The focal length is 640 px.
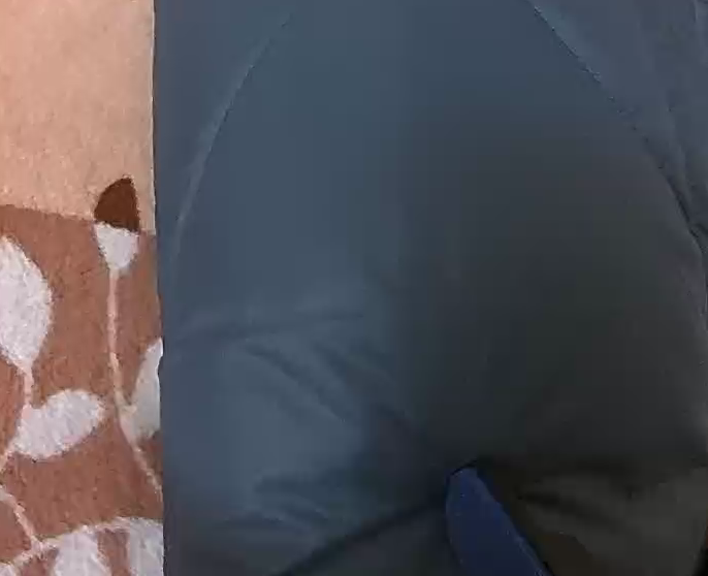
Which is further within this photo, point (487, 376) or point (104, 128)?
point (104, 128)

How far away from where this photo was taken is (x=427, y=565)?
10.7cm

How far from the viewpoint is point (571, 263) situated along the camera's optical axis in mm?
113

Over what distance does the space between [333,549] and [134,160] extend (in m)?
0.14

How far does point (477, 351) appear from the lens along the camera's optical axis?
4.41 inches

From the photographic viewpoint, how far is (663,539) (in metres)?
0.11

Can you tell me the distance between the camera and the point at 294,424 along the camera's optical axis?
113 mm

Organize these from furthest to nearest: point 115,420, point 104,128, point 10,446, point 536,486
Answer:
point 104,128, point 115,420, point 10,446, point 536,486

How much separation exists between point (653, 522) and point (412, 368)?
61 millimetres

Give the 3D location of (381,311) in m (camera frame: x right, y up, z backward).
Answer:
(0.005, -0.004, -0.113)

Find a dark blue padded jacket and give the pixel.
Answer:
(454, 162)

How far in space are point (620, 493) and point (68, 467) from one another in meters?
0.13

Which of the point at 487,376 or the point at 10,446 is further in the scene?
the point at 10,446

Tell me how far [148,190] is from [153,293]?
35 mm

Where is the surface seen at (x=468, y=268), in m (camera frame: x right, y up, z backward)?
(0.021, 0.003, -0.113)

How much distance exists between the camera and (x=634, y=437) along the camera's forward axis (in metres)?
0.11

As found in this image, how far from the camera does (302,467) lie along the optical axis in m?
0.11

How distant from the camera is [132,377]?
16.5 centimetres
